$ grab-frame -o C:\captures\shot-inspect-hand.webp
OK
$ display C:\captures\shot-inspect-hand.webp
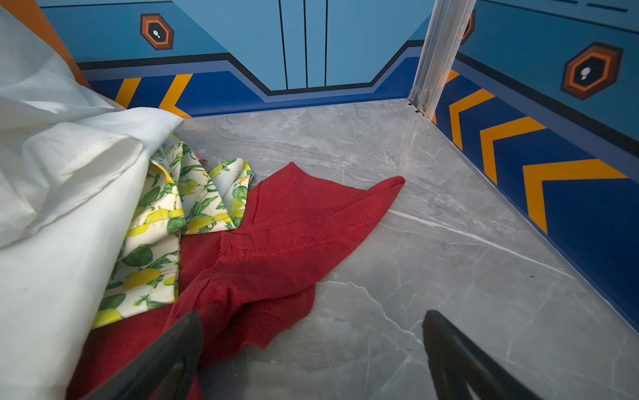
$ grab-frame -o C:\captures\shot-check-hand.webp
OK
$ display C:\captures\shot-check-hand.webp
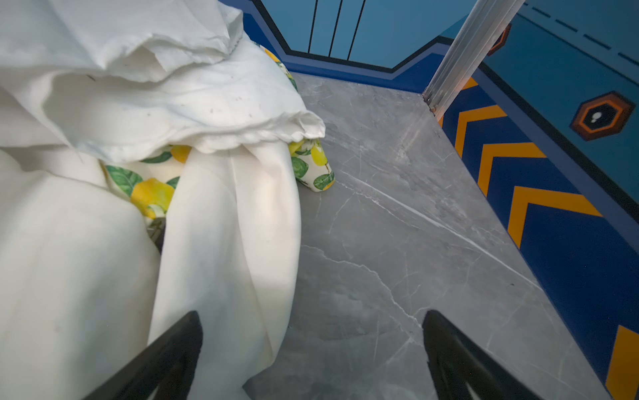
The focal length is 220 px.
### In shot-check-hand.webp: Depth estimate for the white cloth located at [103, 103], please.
About 3.9 inches.

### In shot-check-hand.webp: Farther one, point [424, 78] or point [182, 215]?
Point [424, 78].

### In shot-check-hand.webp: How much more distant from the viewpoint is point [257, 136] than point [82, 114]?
About 1.4 inches.

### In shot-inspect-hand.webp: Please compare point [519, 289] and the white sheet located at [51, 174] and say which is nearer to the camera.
The white sheet located at [51, 174].

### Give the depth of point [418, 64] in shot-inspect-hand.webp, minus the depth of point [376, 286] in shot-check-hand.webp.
9.2 inches.

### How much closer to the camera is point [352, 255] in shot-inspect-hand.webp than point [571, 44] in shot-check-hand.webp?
2.4 inches.

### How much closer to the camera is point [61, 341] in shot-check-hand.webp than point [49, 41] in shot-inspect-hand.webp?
9.7 inches.

